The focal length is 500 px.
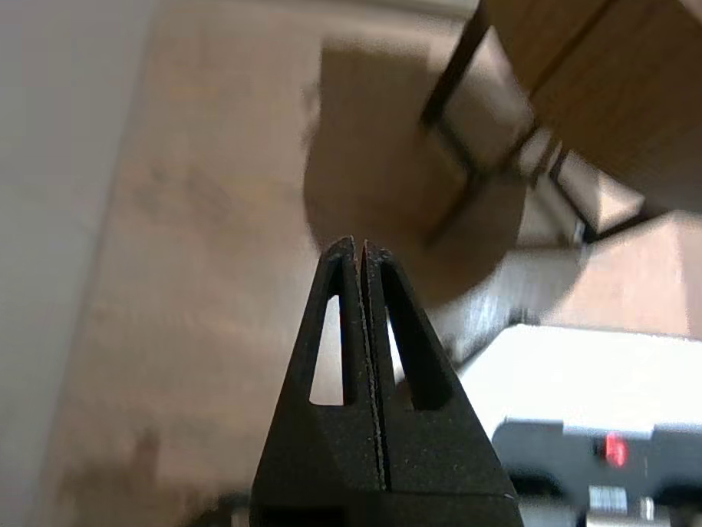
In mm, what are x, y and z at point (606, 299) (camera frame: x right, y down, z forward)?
(444, 64, 903)

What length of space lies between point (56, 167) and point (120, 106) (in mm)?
226

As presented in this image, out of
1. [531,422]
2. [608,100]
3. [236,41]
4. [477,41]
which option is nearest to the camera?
[608,100]

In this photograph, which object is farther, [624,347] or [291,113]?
[291,113]

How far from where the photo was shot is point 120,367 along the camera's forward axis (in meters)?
0.78

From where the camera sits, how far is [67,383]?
764mm

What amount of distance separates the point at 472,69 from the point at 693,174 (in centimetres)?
67.5

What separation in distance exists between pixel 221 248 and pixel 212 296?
8.2 centimetres

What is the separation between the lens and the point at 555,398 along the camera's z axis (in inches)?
22.63

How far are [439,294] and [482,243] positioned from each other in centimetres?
12.2

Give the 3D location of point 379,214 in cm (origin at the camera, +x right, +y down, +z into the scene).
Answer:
(4.7, -8.6, 88.2)

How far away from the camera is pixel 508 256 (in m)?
0.90

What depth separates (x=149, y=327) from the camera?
2.613 feet

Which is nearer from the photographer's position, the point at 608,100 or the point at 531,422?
the point at 608,100

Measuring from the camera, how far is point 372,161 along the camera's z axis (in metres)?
0.90

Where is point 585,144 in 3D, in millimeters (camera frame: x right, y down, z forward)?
(186, -95, 413)

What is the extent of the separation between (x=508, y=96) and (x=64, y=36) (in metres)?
0.76

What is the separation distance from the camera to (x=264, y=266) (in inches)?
33.00

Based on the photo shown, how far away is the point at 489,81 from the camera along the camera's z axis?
97.9 cm

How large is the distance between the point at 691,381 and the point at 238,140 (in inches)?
29.40

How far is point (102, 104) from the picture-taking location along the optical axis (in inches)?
30.08

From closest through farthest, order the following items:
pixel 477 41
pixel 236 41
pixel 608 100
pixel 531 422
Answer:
pixel 608 100 < pixel 531 422 < pixel 477 41 < pixel 236 41

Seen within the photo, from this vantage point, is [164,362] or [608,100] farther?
[164,362]
